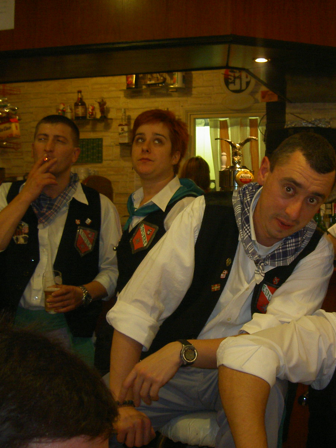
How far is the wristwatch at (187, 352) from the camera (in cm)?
155.0
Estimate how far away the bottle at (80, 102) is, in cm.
520.0
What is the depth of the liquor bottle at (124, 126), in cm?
540.0
